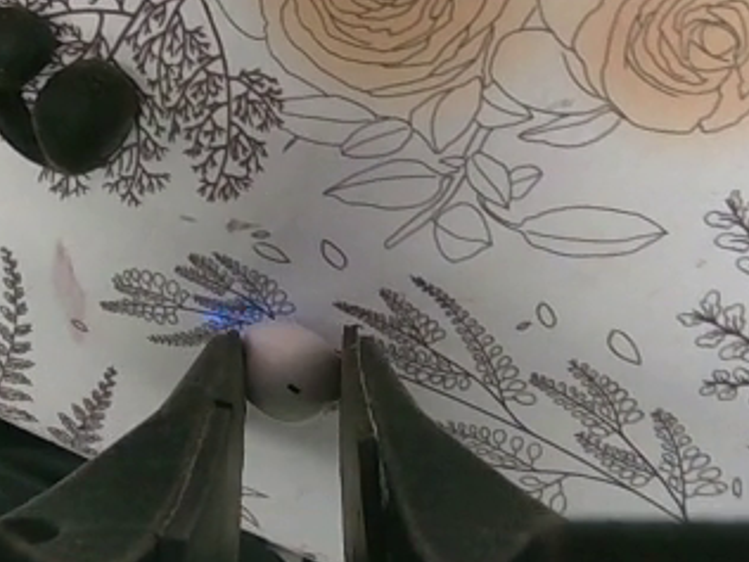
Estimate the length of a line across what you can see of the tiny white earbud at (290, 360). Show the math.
Real size ≈ 1.7 cm
Endpoints: (290, 323), (290, 420)
Size in pixels = 420 - 323 = 97 px
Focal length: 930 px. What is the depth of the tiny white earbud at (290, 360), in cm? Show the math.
Distance = focal length * real size / size in pixels = 930 * 1.7 / 97 = 16.3 cm
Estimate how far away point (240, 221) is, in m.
0.150
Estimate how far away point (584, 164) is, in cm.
13.4
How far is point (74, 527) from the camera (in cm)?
7.5
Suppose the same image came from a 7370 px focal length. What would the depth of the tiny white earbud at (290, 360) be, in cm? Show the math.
Distance = focal length * real size / size in pixels = 7370 * 1.7 / 97 = 129.2 cm
